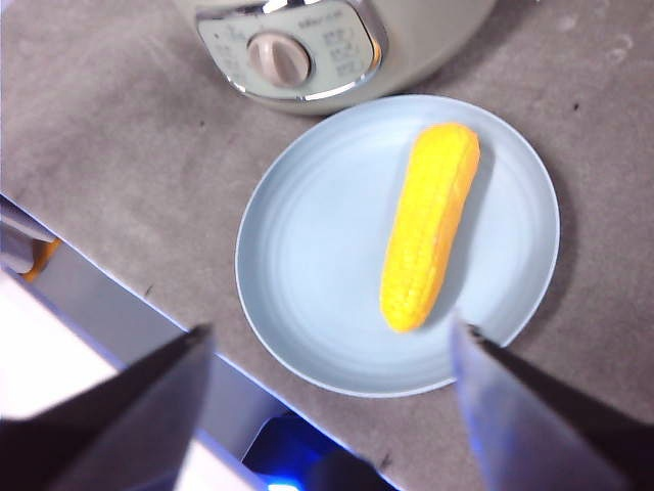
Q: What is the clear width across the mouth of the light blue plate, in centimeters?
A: 19.2 cm
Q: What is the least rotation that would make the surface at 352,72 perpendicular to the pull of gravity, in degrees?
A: 86 deg
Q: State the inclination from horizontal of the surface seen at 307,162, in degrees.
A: 43 deg
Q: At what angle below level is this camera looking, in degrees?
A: 58 deg
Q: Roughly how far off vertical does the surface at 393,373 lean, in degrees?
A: 58 deg
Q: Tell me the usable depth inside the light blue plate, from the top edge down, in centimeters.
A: 2.1 cm
